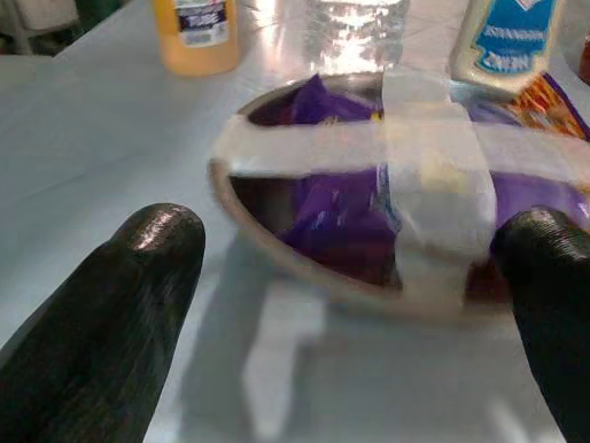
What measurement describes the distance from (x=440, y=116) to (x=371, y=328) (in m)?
0.080

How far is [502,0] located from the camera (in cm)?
25.5

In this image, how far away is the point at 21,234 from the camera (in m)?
0.183

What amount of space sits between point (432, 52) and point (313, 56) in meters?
0.110

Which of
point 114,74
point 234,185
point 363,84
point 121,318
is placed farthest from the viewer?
point 114,74

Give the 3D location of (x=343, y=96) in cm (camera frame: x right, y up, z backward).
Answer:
(2.1, 5.2, -19.3)

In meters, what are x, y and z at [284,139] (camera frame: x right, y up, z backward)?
(-0.004, 0.029, -0.165)

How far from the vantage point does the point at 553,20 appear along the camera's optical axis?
0.254m

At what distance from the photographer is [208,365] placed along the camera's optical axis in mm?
135

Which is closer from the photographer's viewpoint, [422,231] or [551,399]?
[551,399]

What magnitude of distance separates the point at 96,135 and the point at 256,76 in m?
0.111

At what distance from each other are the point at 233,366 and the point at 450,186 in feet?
0.258

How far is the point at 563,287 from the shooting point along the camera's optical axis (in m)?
0.076

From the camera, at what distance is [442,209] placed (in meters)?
0.121

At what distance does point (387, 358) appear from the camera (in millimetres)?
133

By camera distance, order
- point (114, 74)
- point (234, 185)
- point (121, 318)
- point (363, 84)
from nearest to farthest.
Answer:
point (121, 318) < point (234, 185) < point (363, 84) < point (114, 74)

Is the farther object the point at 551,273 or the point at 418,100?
the point at 418,100

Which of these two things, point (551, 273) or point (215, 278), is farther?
point (215, 278)

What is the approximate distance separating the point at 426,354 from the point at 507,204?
0.049m

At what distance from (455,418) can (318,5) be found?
0.781 ft

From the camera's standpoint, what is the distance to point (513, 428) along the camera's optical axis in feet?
0.391

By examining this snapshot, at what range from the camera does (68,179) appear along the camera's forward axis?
213 millimetres

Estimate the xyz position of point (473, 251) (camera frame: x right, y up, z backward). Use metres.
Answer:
(0.045, -0.008, -0.116)
